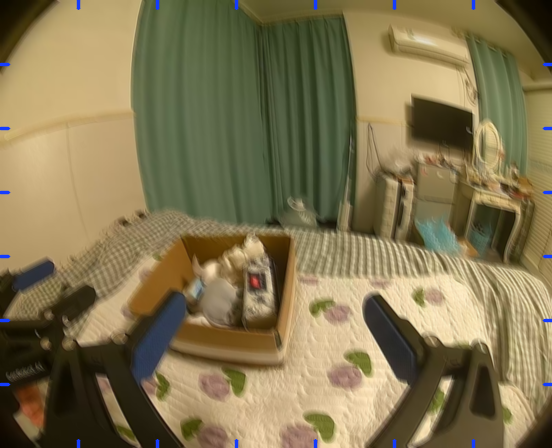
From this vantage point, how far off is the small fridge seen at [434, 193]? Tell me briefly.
About 1.39 m from the camera.
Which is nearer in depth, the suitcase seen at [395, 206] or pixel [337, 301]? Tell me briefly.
Looks like pixel [337, 301].
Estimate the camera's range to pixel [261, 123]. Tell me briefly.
About 1.96 m.
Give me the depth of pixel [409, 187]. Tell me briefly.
1.44 m.
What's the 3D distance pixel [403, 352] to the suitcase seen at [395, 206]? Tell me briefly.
Around 1.77 m.
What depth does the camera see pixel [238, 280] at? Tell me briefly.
The depth is 0.34 m.
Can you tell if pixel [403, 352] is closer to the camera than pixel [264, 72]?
yes
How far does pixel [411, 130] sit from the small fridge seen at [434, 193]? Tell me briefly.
0.67 m
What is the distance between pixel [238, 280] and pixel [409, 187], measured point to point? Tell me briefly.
Best guess: 1.64 m.
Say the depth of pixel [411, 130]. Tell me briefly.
Pixel [411, 130] sits about 1.56 m away.
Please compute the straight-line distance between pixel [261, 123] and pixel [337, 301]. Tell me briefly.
Roughly 2.04 m.
